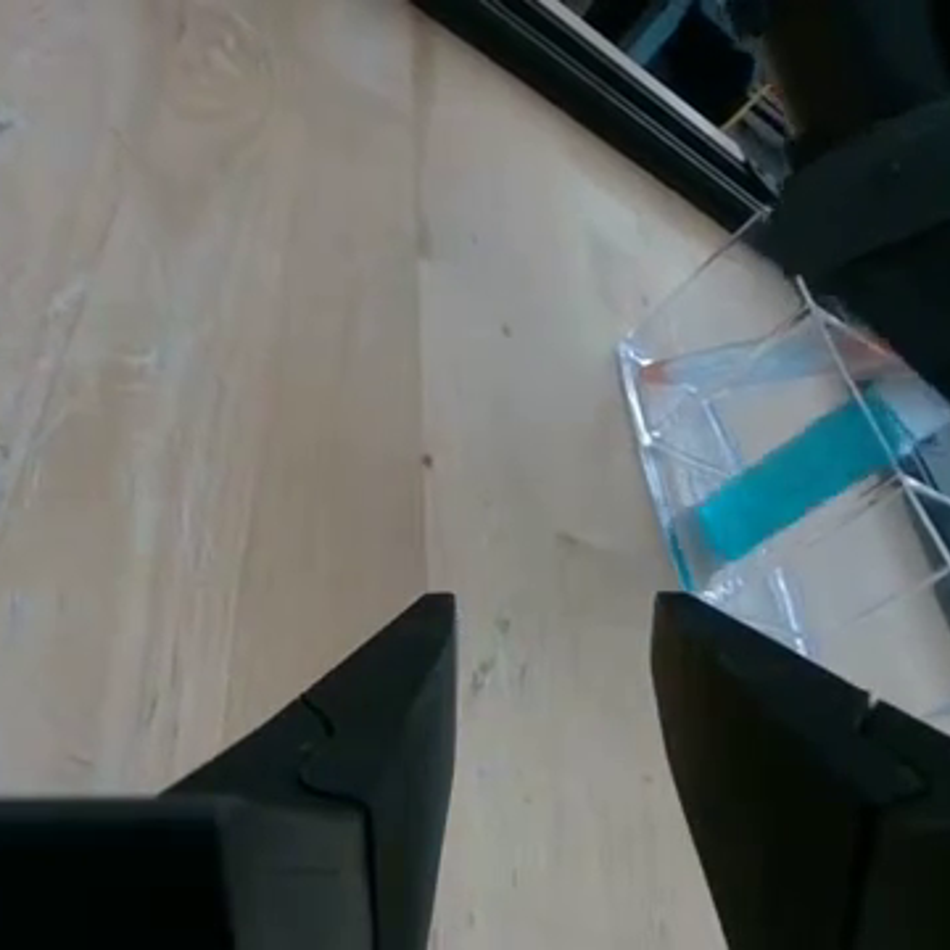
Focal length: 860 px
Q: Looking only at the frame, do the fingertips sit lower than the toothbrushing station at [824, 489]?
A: Yes.
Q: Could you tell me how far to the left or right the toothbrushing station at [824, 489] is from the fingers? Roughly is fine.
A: Probably 0.09 m to the right.
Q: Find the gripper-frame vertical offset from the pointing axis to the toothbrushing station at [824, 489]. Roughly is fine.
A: Go 0.03 m down.
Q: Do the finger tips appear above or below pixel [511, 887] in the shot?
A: In the shot, the finger tips are above pixel [511, 887].
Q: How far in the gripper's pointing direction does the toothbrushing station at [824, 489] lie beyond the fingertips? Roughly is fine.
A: 0.14 m in the pointing direction.
